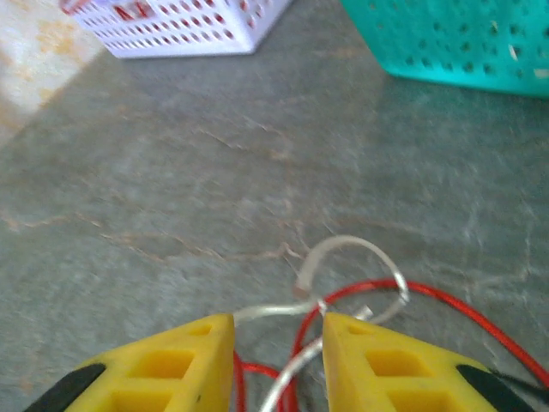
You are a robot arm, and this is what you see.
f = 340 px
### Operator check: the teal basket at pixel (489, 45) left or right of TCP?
right

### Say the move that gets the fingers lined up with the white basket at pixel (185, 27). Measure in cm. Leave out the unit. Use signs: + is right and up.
-8.5, +8.3

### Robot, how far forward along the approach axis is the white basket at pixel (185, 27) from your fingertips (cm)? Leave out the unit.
27.7

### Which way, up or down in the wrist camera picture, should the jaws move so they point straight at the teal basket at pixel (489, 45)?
up

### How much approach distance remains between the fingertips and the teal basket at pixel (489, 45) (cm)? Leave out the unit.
9.5

